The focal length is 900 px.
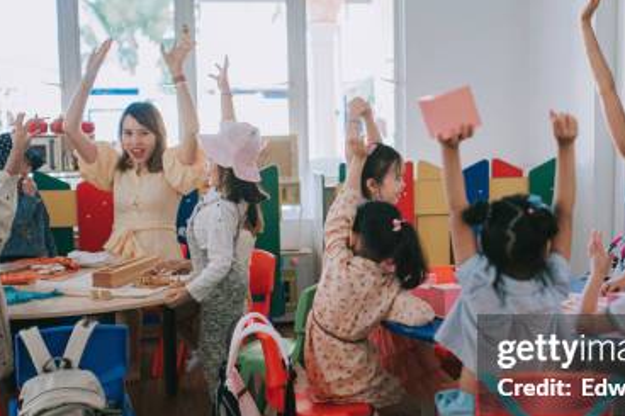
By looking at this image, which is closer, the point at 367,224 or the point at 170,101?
the point at 367,224

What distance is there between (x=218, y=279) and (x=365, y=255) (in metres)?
0.78

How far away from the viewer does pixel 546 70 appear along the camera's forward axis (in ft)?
21.3

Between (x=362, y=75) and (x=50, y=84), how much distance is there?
2271 mm

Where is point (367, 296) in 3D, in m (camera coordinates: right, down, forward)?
(0.18, 0.29, 2.96)

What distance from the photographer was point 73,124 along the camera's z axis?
430 centimetres

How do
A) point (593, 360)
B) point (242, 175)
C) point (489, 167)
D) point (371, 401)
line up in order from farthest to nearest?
point (489, 167) → point (242, 175) → point (371, 401) → point (593, 360)

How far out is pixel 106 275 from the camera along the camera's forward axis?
3.62 meters

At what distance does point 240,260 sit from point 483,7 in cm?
381

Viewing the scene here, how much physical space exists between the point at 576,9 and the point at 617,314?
4.16 metres

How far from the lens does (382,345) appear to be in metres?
3.24

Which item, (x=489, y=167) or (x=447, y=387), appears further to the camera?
(x=489, y=167)

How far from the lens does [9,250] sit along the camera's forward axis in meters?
4.64

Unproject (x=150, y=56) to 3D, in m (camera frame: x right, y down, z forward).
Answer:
(-1.17, -1.09, 6.70)

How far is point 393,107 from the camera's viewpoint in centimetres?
688

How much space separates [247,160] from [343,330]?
0.95 meters

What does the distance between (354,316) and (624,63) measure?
11.4 feet

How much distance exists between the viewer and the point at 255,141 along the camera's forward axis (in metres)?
3.67

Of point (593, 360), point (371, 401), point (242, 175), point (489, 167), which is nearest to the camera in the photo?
point (593, 360)

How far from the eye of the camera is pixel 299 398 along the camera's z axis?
3109 millimetres

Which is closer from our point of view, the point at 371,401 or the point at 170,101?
the point at 371,401

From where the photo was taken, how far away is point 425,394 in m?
3.18

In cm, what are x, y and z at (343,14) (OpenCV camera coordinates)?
(24, -147, 692)
